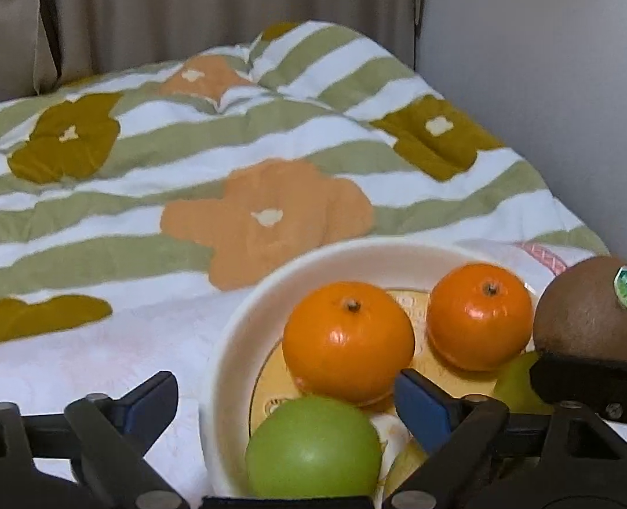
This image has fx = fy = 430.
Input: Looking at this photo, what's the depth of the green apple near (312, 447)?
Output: Looks like 139 mm.
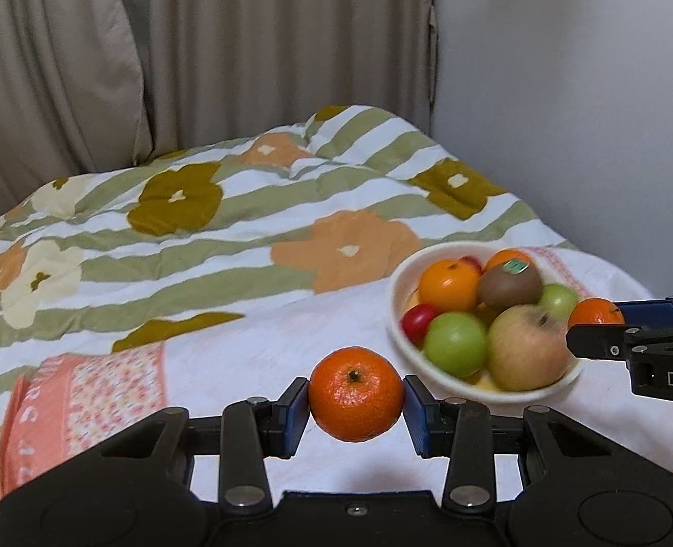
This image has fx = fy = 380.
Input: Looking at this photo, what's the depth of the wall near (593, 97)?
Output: Looks like 720 mm.
